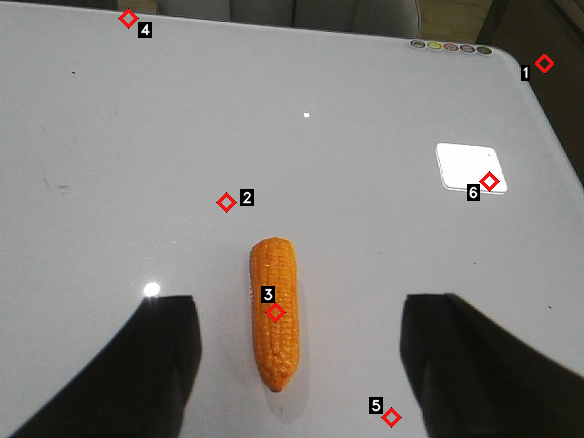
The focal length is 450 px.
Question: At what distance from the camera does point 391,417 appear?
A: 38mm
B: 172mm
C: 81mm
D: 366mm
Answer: D

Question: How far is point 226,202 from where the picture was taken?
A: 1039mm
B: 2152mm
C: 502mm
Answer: C

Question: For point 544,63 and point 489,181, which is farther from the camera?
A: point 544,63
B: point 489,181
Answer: A

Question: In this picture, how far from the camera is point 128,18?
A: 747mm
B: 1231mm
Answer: A

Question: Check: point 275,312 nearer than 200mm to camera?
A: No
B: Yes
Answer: A

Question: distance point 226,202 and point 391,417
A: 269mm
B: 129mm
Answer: A

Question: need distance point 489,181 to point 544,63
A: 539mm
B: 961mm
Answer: B

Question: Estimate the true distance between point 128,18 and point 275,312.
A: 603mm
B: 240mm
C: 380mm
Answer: A

